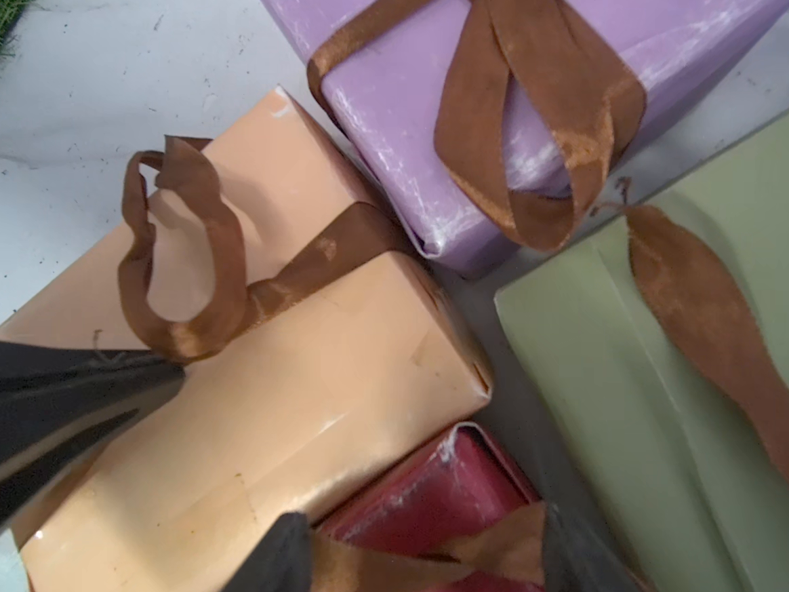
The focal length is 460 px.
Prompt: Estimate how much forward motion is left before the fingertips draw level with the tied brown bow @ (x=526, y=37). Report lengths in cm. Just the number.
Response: 8.0

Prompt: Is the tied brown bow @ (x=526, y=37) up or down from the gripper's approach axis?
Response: up

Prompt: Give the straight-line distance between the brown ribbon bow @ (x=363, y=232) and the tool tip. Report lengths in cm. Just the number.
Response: 8.5

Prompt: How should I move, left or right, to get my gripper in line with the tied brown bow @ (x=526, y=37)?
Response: right

